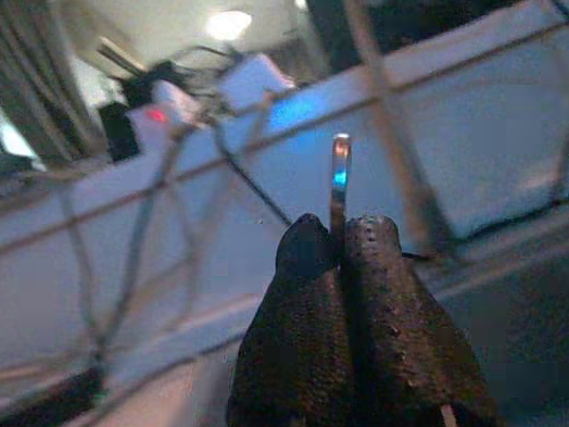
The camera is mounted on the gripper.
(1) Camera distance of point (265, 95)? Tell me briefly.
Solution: That's 45.6 cm.
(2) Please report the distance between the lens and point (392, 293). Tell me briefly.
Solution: I'd say 6.8 cm.
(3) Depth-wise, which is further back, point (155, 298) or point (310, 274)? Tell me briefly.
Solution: I think point (155, 298).
